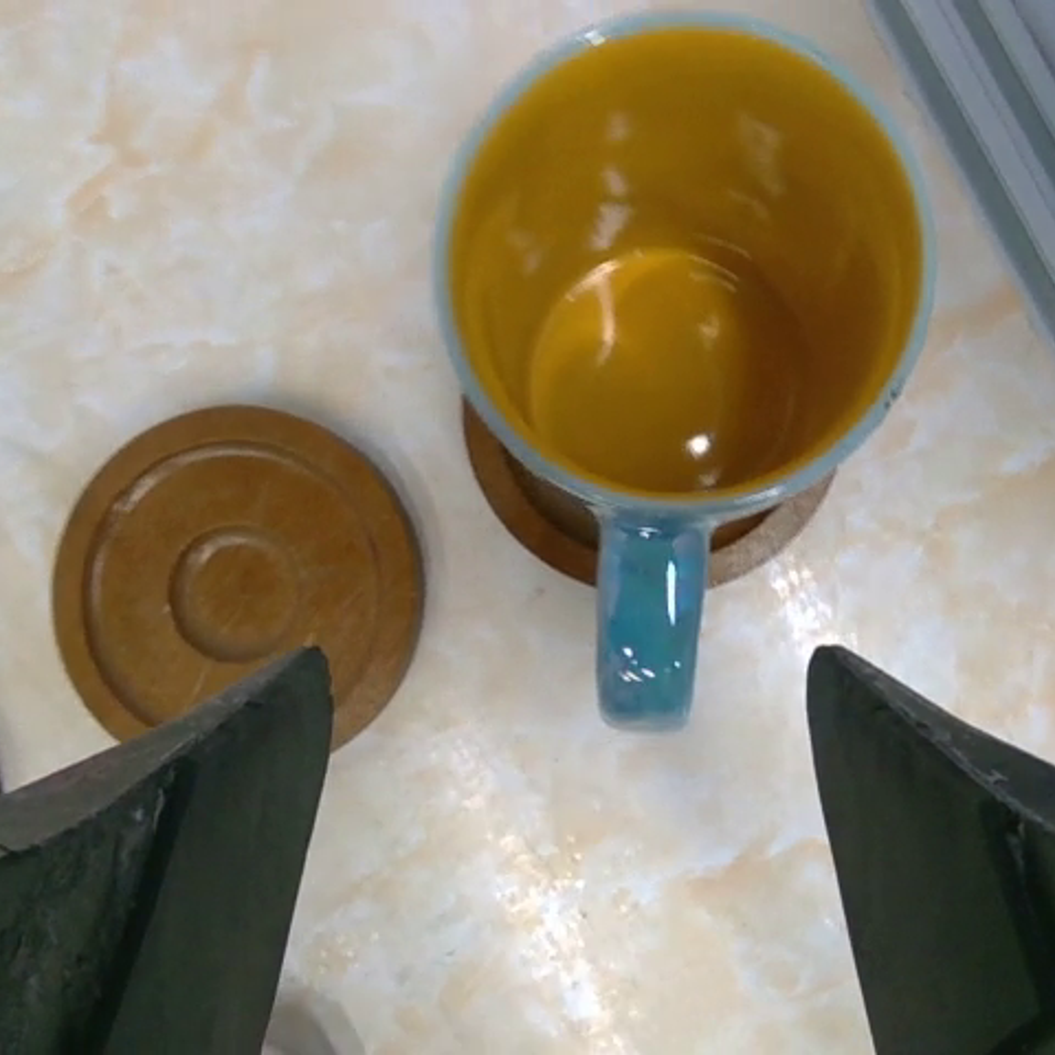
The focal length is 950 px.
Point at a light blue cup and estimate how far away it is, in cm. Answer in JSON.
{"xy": [686, 253], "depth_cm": 26.3}
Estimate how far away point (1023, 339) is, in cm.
27.8
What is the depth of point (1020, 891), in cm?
7.9
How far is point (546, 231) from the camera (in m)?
0.217
